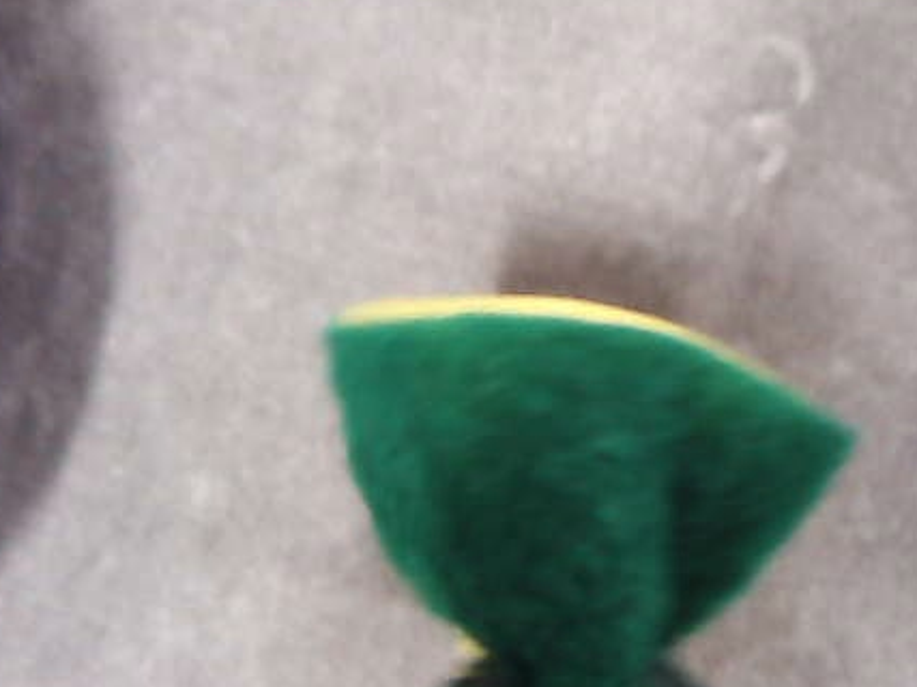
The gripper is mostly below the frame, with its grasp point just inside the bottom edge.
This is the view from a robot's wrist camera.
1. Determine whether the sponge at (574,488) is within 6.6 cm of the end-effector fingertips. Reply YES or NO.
YES
